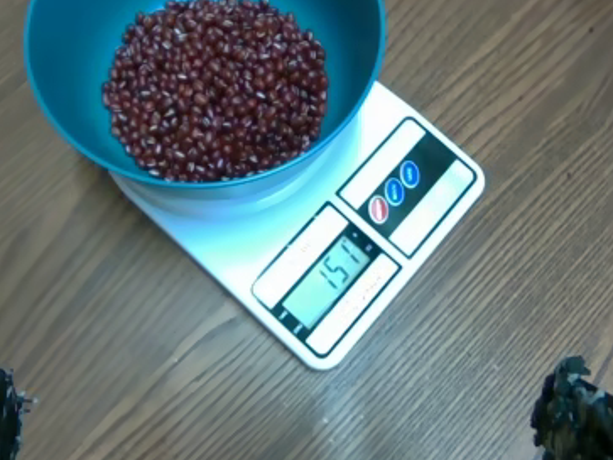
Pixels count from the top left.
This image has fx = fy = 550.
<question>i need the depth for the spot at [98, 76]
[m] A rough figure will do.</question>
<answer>0.29 metres</answer>
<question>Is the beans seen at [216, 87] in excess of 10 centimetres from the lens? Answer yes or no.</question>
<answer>yes</answer>
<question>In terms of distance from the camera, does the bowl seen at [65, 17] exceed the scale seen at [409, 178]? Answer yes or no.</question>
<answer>no</answer>
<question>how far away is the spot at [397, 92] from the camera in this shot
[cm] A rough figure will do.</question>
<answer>35 centimetres</answer>
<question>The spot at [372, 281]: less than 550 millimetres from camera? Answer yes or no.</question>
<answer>yes</answer>
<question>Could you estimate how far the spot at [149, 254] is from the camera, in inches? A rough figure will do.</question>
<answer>13 inches</answer>
